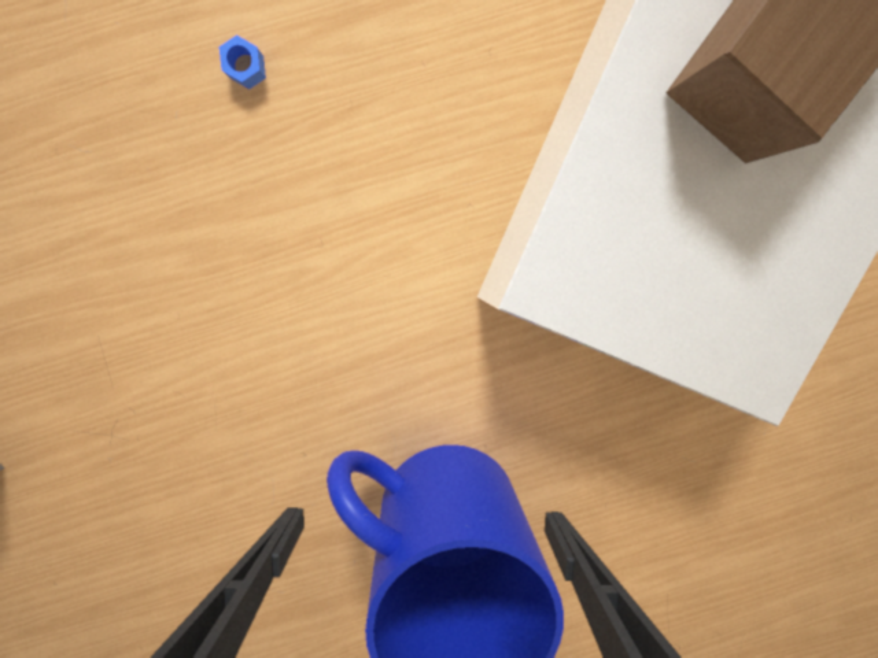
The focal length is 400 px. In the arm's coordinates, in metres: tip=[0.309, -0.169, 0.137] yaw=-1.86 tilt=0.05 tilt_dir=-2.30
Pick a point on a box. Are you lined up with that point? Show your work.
Box: pixel (686, 224)
Where the gripper would land: (419, 390)
Offset right in the picture ~ 0.099 m
Offset up in the picture ~ 0.085 m
Picture right, in the arm's axes = (cos(yaw), sin(yaw)) = (cos(-1.86), sin(-1.86)) = (-0.285, -0.958)
Picture up, in the arm's axes = (-sin(yaw), cos(yaw)) = (0.958, -0.285)
Move = offset right * picture right + offset up * picture up = 0.099 * (-0.285, -0.958) + 0.085 * (0.958, -0.285) = (0.053, -0.119) m
Goal = tip + move = (0.309, -0.169) + (0.053, -0.119) = (0.362, -0.288) m
Distance to move = sqrt(0.053**2 + (-0.119)**2) = 0.130 m
Lined up (within 0.02 m)? 0.130 >= 0.02, so no
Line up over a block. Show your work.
Block: pixel (778, 71)
Where the gripper would land: (419, 390)
Offset right in the picture ~ 0.101 m
Offset up in the picture ~ 0.125 m
Picture right, in the arm's axes = (cos(yaw), sin(yaw)) = (cos(-1.86), sin(-1.86)) = (-0.285, -0.958)
Picture up, in the arm's axes = (-sin(yaw), cos(yaw)) = (0.958, -0.285)
Move = offset right * picture right + offset up * picture up = 0.101 * (-0.285, -0.958) + 0.125 * (0.958, -0.285) = (0.091, -0.132) m
Goal = tip + move = (0.309, -0.169) + (0.091, -0.132) = (0.400, -0.301) m
Distance to move = sqrt(0.091**2 + (-0.132)**2) = 0.160 m
Lined up to begin with (within 0.02 m)? 0.160 >= 0.02, so no
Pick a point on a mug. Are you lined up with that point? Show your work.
Mug: pixel (453, 583)
Where the gripper would land: (419, 390)
Offset right in the picture ~ 0.020 m
Offset up in the picture ~ -0.103 m
Picture right, in the arm's axes = (cos(yaw), sin(yaw)) = (cos(-1.86), sin(-1.86)) = (-0.285, -0.958)
Picture up, in the arm's axes = (-sin(yaw), cos(yaw)) = (0.958, -0.285)
Move = offset right * picture right + offset up * picture up = 0.020 * (-0.285, -0.958) + (-0.103) * (0.958, -0.285) = (-0.104, 0.010) m
Goal = tip + move = (0.309, -0.169) + (-0.104, 0.010) = (0.205, -0.159) m
Distance to move = sqrt((-0.104)**2 + 0.010**2) = 0.104 m
Lined up (within 0.02 m)? 0.104 >= 0.02, so no
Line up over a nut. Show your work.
Nut: pixel (232, 55)
Where the gripper would land: (419, 390)
Offset right in the picture ~ -0.086 m
Offset up in the picture ~ 0.155 m
Picture right, in the arm's axes = (cos(yaw), sin(yaw)) = (cos(-1.86), sin(-1.86)) = (-0.285, -0.958)
Picture up, in the arm's axes = (-sin(yaw), cos(yaw)) = (0.958, -0.285)
Move = offset right * picture right + offset up * picture up = -0.086 * (-0.285, -0.958) + 0.155 * (0.958, -0.285) = (0.173, 0.038) m
Goal = tip + move = (0.309, -0.169) + (0.173, 0.038) = (0.482, -0.131) m
Distance to move = sqrt(0.173**2 + 0.038**2) = 0.177 m
Lined up to begin with (within 0.02 m)? 0.177 >= 0.02, so no
